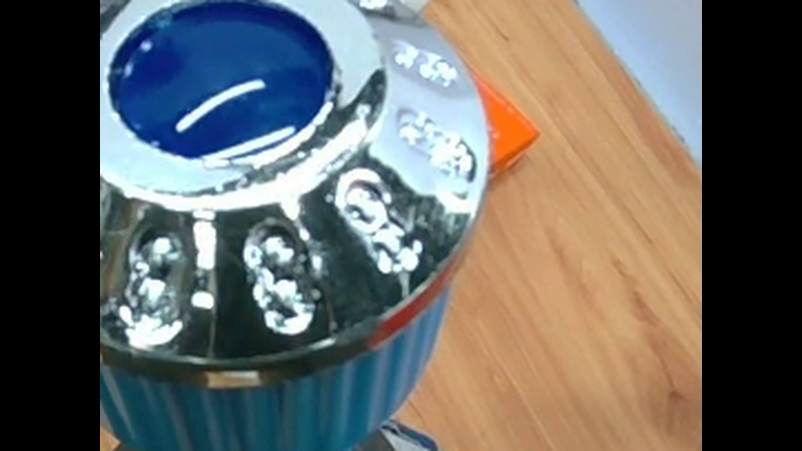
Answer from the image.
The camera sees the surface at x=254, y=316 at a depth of 7.0 cm.
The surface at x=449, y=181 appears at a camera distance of 7.9 cm.
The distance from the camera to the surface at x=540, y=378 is 48.1 cm.
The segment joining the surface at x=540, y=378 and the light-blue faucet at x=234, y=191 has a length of 42.5 cm.
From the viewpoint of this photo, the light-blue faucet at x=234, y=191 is 7.2 cm away.
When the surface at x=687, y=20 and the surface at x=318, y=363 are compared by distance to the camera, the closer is the surface at x=318, y=363.
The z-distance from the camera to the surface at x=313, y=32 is 8.3 cm.
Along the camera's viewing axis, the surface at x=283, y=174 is 7.3 cm out.
